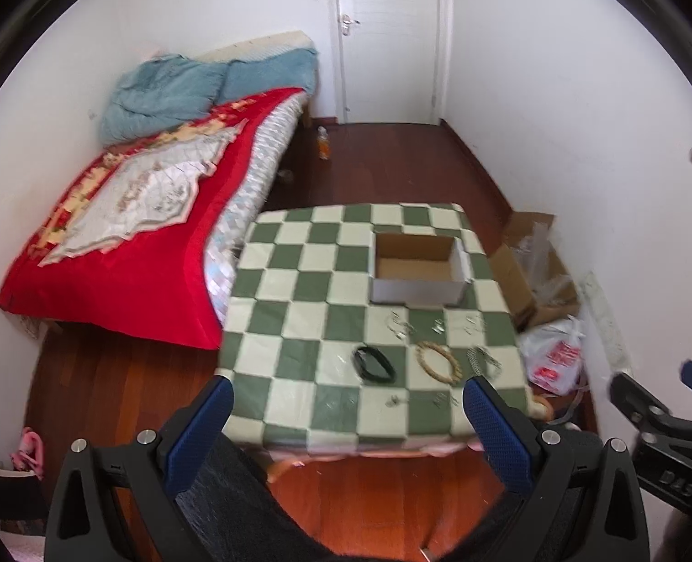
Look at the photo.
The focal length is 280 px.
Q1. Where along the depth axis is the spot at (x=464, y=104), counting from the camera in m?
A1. about 1.63 m

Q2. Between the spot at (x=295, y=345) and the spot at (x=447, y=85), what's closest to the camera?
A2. the spot at (x=295, y=345)

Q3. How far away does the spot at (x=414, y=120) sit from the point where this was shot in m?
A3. about 2.17 m

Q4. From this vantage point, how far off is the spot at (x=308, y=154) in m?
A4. about 1.83 m

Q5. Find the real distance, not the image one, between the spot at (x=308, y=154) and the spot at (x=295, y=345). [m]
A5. about 1.70 m

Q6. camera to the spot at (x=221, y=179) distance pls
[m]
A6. about 0.79 m

